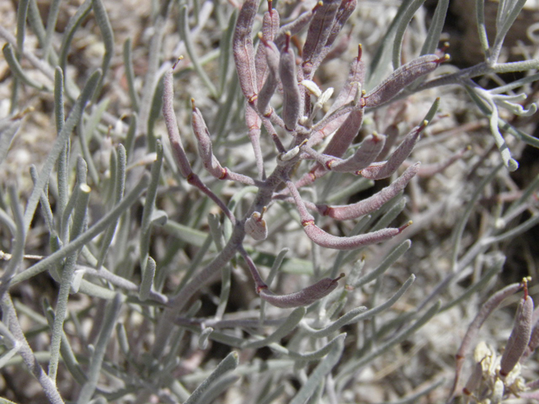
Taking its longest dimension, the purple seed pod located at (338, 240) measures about 15 mm.
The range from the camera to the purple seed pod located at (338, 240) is 107 mm.
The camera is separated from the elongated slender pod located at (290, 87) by 103 mm.
